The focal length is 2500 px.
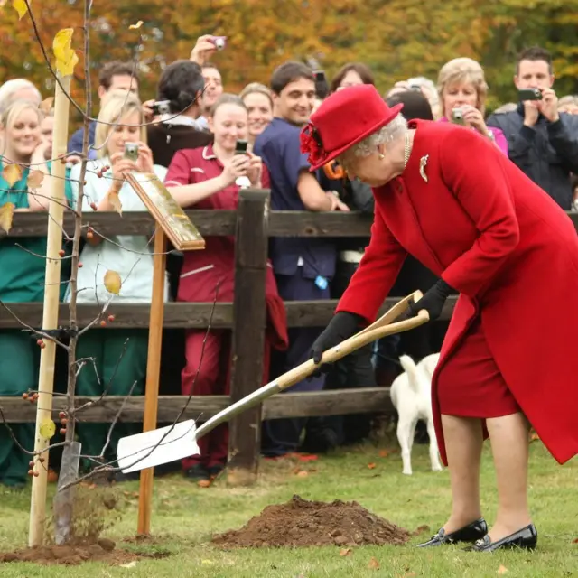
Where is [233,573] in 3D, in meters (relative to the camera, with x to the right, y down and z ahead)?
(-0.22, 1.12, 9.88)

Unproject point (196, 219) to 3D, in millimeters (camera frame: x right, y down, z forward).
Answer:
(-574, -434, 15518)

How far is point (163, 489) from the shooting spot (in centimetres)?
1532

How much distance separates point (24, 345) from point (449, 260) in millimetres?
5480

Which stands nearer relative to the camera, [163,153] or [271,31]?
[163,153]

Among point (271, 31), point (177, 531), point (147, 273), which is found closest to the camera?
point (177, 531)

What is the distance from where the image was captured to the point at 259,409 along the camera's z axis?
15.8 m

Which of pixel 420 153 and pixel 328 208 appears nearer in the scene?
pixel 420 153

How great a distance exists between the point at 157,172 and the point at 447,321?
277cm

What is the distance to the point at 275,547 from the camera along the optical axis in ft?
36.7

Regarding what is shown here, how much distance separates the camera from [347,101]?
10.0 meters

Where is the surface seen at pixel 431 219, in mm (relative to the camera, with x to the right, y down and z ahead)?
(589, -286, 10357)

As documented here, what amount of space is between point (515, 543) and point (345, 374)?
6.85 m

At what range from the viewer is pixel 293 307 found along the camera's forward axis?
1612cm

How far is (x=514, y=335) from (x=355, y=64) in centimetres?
814

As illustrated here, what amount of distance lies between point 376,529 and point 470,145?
2254 mm

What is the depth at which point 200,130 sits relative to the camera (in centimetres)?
1687

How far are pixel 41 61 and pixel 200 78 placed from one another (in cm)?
1312

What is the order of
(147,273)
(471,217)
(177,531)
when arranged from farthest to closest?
(147,273), (177,531), (471,217)

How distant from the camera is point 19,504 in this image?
48.3ft

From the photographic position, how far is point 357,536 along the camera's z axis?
37.1ft

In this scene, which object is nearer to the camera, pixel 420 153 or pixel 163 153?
pixel 420 153

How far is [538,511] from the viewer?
528 inches
